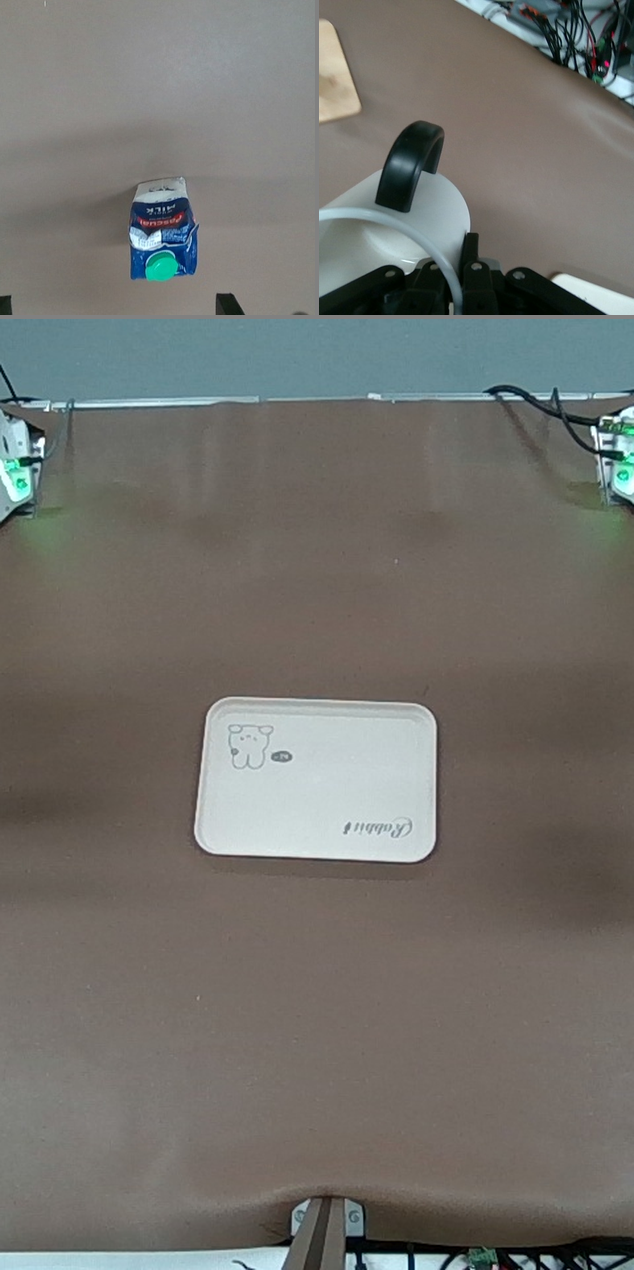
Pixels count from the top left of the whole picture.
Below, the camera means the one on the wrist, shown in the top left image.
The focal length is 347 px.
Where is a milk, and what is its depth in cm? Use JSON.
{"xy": [162, 237], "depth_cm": 35.1}
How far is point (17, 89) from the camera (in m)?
0.522
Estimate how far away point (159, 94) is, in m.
0.512
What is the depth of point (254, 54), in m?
0.491
